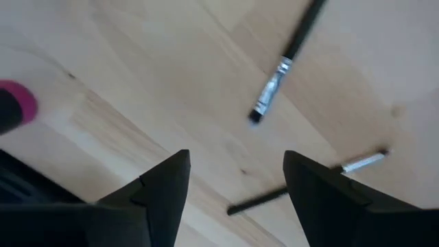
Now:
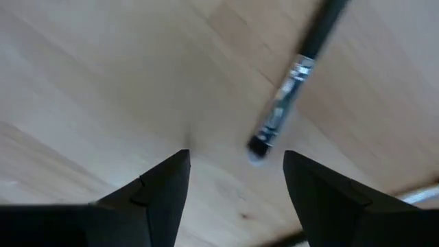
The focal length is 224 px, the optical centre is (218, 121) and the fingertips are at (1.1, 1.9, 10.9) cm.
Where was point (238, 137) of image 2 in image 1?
[240, 108]
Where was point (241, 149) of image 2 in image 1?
[243, 117]
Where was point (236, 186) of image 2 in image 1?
[239, 147]
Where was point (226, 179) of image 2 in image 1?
[231, 140]
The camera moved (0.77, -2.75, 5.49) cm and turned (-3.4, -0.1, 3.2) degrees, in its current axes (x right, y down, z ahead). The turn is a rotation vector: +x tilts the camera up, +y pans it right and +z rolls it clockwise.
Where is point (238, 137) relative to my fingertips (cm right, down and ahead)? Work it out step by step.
Match in image 1: (240, 108)
Lens distortion: small
With the camera's turn undone = (240, 108) rotated by (3.4, 0.1, -3.2) degrees = (239, 93)
Disparity in y = 93 − 137 = -44 px
Pixels from centre = 93 − 121 = -28 px
Depth = (focal length × move down − pixels from centre × move ahead) ÷ disparity = (224 × (-2.75) − (-28) × 5.49) ÷ (-44) = (-616 − (-153.72)) ÷ (-44) = -462.28 ÷ (-44) = 10.5 cm
Right of the camera = (x − centre x) × depth ÷ focal length = (238 − 218) × 10.5 ÷ 224 = 0.9 cm
Down from the camera = (y − centre y) × depth ÷ focal length = (137 − 121) × 10.5 ÷ 224 = 0.8 cm
Offset = (right, down, depth) − fingertips = (0.9, 0.8, 10.5) − (1.1, 1.9, 10.9) = (-0.2, -1.1, -0.4) cm
Between the fingers? maybe
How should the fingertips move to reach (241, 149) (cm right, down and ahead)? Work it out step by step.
Match in image 1: (243, 117)
Lens distortion: small
With the camera's turn undone = (243, 117) rotated by (3.4, 0.1, -3.2) degrees = (243, 102)
Disparity in y = 102 − 149 = -47 px
Pixels from centre = 102 − 121 = -19 px
Depth = (focal length × move down − pixels from centre × move ahead) ÷ disparity = (224 × (-2.75) − (-19) × 5.49) ÷ (-47) = (-616 − (-104.31)) ÷ (-47) = -511.69 ÷ (-47) = 10.9 cm
Right of the camera = (x − centre x) × depth ÷ focal length = (241 − 218) × 10.9 ÷ 224 = 1.1 cm
Down from the camera = (y − centre y) × depth ÷ focal length = (149 − 121) × 10.9 ÷ 224 = 1.4 cm
Offset = (right, down, depth) − fingertips = (1.1, 1.4, 10.9) − (1.1, 1.9, 10.9) = (0.0, -0.5, 0.0) cm
Between the fingers? yes
